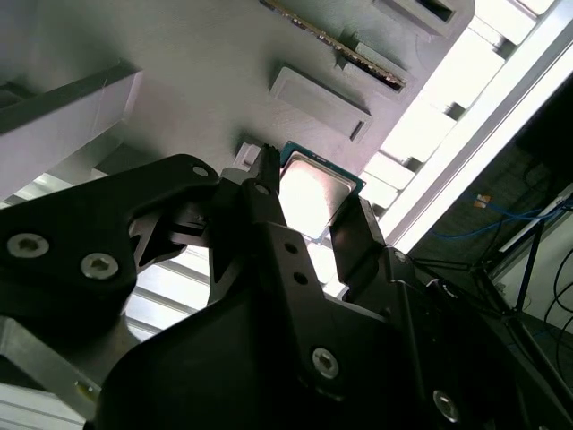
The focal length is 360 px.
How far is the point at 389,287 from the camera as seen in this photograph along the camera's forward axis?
0.106 meters

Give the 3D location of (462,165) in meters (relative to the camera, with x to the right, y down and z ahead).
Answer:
(0.116, -0.031, 0.231)

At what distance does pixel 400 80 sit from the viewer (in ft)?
0.570

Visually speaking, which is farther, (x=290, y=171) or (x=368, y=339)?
(x=290, y=171)

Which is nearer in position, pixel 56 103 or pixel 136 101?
pixel 56 103

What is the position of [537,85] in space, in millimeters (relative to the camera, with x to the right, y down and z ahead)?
(146, -73, 203)

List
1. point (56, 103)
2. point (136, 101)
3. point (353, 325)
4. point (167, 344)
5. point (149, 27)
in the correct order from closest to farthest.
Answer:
point (167, 344)
point (353, 325)
point (56, 103)
point (149, 27)
point (136, 101)

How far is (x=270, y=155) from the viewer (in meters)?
0.153

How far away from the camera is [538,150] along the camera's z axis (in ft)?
3.496

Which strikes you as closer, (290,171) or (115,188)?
(115,188)

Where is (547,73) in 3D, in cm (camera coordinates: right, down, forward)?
(14.9, -7.9, 19.9)

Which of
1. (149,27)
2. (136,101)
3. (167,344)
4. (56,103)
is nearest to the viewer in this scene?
(167,344)

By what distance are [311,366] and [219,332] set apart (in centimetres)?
1.9

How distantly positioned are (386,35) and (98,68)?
15.9 cm

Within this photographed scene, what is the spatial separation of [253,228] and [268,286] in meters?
0.021

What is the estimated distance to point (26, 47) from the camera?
0.632 ft

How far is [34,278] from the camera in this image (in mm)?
62

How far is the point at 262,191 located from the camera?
4.72 inches

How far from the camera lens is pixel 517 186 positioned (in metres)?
1.160

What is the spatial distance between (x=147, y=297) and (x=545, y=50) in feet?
1.065

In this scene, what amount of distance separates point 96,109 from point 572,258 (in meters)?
1.448

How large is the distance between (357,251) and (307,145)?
98 millimetres

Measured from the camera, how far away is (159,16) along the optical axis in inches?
7.20
